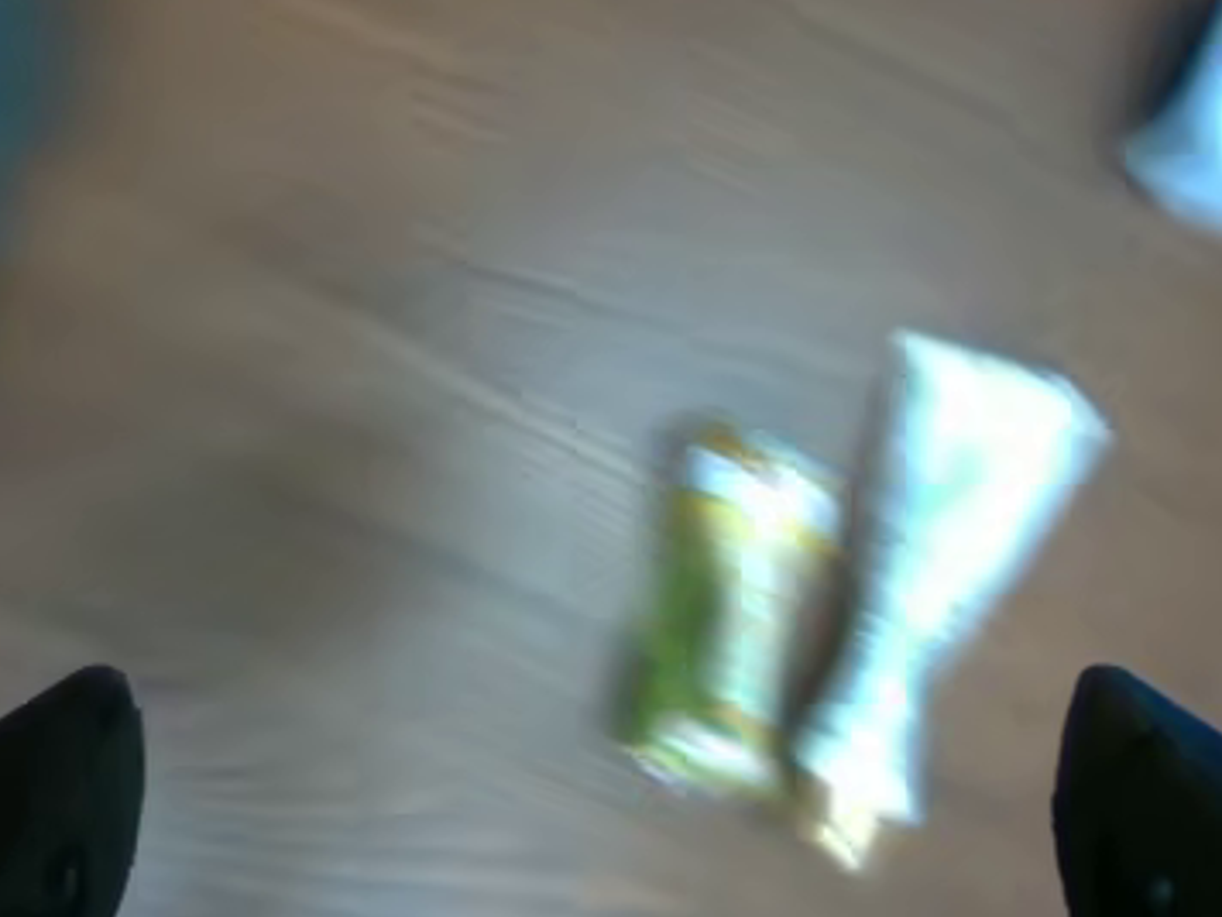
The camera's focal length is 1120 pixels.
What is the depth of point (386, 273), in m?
0.463
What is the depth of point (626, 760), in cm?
46.2
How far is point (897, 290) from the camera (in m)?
0.499
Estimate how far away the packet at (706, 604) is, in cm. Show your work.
Physical span ≈ 7.2 cm
Opposite edges: (647, 592), (815, 627)
Apparent span = √((815 − 647)² + (627 − 592)²) = 172 px
Depth = focal length × physical span / apparent span = 1120 × 7.2 / 172 = 46.9 cm
